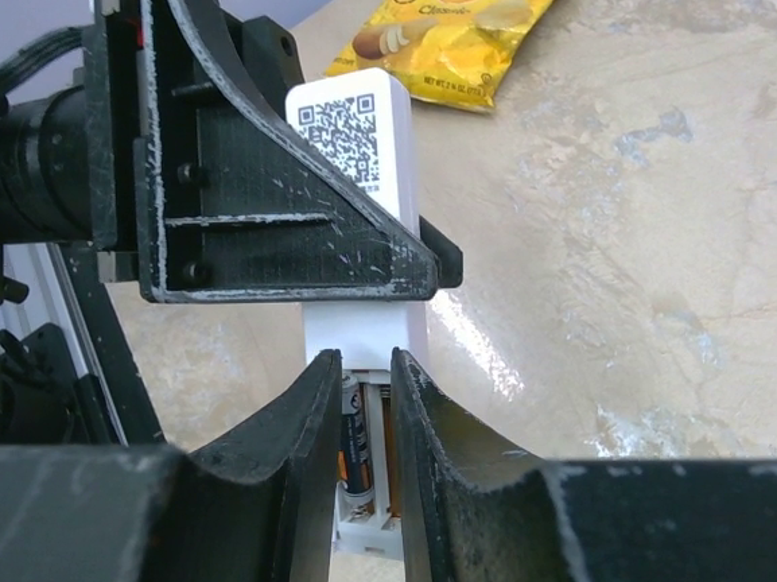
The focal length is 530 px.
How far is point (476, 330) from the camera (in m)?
0.373
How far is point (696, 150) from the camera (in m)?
0.380
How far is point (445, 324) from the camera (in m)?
0.381
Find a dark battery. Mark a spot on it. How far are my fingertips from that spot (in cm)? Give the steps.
Where the fingertips would meet: at (363, 360), depth ~ 14.9 cm
Dark battery: at (353, 457), depth ~ 16.2 cm
Ahead = object depth - fingertip depth = 16.2 - 14.9 = 1.3 cm
Right of the fingertips ~ -0.3 cm
Down from the fingertips ~ 3.1 cm
Straight-line distance = sqrt(ahead**2 + right**2 + down**2) = sqrt(1.3**2 + (-0.3)**2 + 3.1**2) = 3.4 cm
